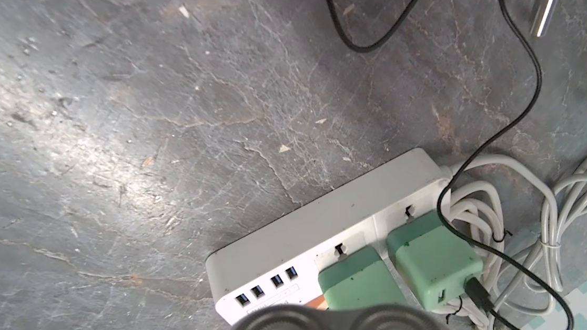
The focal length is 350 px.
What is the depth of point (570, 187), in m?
0.366
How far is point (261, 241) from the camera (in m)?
0.212
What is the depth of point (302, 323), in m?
0.065
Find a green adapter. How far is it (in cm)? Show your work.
Position in the image: (435, 260)
Edges: (404, 278), (461, 239)
Size in pixels = √((461 − 404)² + (278 − 239)²) = 69 px
Physical size ≈ 4.1 cm
Depth = focal length × physical size ÷ size in pixels = 350 × 4.1 ÷ 69 = 20.8 cm
